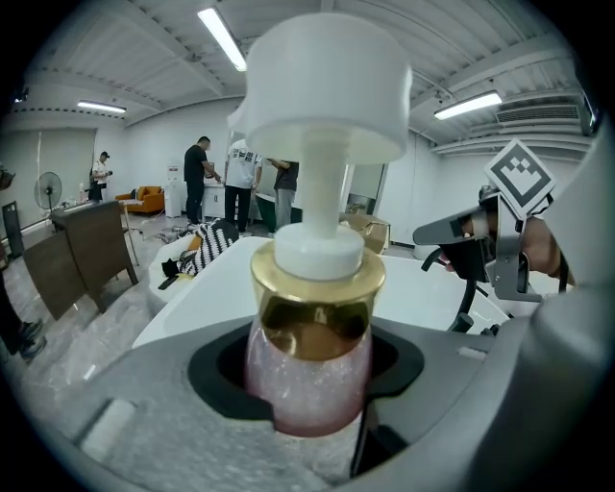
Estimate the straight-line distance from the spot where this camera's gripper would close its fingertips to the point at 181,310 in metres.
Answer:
0.392

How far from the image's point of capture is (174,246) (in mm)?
1010

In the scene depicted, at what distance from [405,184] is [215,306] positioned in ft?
12.817

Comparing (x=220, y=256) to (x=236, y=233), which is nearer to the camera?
(x=220, y=256)

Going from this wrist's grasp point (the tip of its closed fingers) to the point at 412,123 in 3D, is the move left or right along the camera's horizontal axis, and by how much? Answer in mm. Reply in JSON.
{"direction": "right", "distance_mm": 2288}

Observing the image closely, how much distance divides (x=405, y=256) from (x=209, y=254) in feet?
11.209

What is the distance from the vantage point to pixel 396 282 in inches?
34.25

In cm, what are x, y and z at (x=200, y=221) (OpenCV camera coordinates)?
(-227.3, -45.8, 267.3)

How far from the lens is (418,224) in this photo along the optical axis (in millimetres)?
3195

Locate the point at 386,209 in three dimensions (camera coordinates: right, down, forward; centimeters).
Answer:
(184.5, -79.4, 310.5)

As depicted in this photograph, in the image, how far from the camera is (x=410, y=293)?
0.889 meters

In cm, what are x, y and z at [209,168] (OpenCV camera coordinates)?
(-165.6, -126.7, 204.8)

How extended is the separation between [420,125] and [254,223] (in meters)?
4.340

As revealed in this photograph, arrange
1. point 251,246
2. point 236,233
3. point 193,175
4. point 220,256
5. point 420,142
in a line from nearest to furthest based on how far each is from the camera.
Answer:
point 220,256
point 251,246
point 236,233
point 193,175
point 420,142

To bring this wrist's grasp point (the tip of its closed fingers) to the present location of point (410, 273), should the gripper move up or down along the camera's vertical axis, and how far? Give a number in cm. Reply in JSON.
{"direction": "down", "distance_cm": 15.7}

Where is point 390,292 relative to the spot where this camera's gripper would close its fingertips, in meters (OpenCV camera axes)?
(0.526, 0.266, 0.727)

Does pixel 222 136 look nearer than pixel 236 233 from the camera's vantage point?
No

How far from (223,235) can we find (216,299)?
2.336 feet

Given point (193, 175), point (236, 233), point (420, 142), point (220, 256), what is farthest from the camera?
point (420, 142)

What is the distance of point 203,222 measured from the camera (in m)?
2.629

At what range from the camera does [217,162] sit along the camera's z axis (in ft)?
8.674

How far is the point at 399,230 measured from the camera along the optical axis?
3.267m

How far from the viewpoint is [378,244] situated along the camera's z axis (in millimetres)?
1771

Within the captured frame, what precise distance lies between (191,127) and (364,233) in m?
4.261

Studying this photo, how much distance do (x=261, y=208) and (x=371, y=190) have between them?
2.464 metres

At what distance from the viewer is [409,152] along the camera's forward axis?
8.650 ft

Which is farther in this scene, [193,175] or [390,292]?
[193,175]
